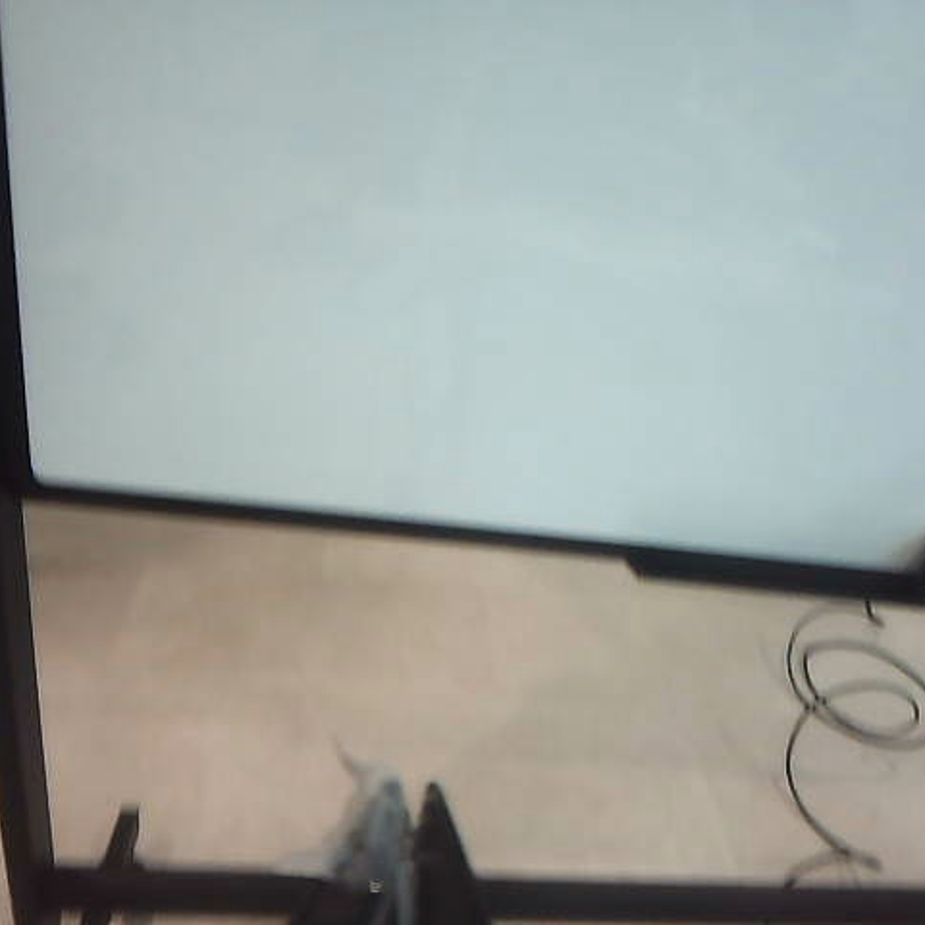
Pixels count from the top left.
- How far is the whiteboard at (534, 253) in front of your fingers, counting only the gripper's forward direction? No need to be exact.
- 17 inches
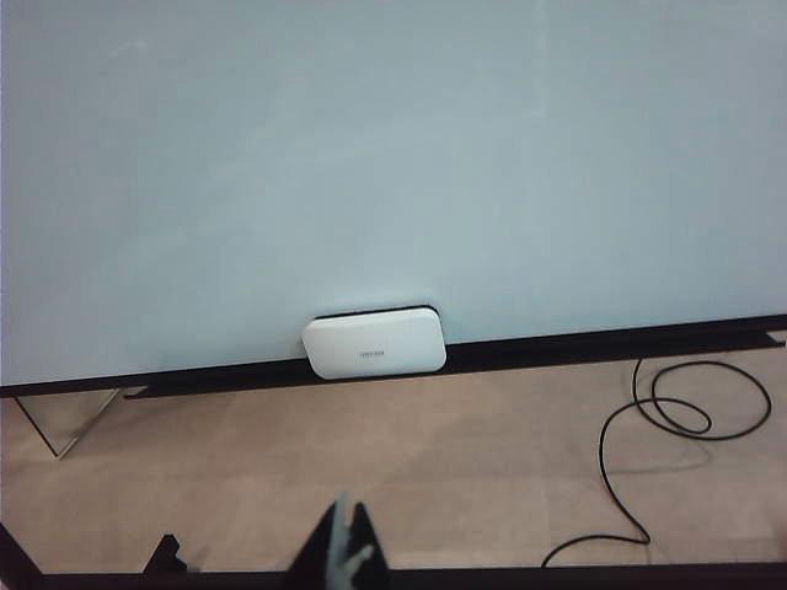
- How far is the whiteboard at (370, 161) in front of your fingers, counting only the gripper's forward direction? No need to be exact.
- 15 inches
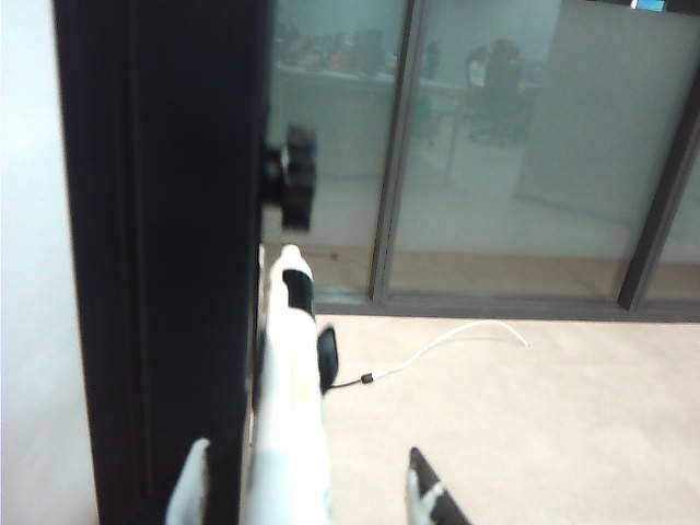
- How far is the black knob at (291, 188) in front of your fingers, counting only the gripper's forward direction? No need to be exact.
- 1 inch
